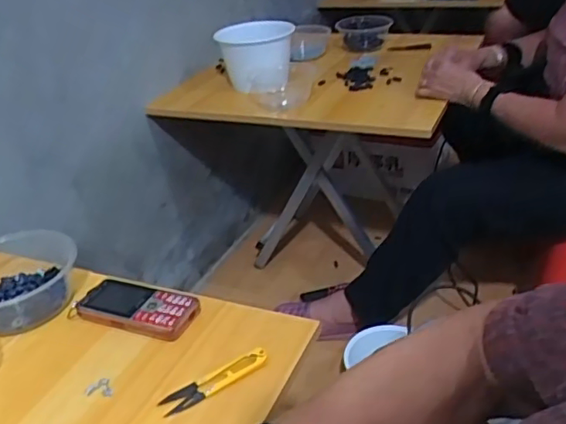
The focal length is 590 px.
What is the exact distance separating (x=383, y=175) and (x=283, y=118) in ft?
2.239

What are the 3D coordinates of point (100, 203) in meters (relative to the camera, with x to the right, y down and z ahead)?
(-0.367, -0.018, 1.195)

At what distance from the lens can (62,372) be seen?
0.581m

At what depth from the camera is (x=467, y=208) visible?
1040 mm

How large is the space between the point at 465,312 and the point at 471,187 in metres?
0.652

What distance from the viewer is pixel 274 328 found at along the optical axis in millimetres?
607

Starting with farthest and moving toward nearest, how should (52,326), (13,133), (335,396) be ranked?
(13,133)
(52,326)
(335,396)

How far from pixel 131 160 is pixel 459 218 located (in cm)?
69.3

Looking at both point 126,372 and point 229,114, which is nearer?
point 126,372

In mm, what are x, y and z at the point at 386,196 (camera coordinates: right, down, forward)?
(309, -47, 1772)

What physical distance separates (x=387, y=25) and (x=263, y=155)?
1.683ft

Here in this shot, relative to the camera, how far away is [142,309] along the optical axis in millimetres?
626

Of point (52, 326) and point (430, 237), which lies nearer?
point (52, 326)

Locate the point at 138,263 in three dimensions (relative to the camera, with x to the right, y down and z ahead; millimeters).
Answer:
(-326, 116, 1338)

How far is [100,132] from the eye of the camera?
1172 mm

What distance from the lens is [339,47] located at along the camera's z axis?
1467 millimetres

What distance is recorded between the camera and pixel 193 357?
57.4 centimetres

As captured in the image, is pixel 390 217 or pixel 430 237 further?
pixel 390 217

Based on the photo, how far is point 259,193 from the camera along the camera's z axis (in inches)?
69.57

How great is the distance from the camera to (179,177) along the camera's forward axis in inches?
57.39

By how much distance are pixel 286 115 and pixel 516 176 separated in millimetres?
426

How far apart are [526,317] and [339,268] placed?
1.214 metres

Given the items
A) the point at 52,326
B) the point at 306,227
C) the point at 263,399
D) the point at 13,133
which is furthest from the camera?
the point at 306,227
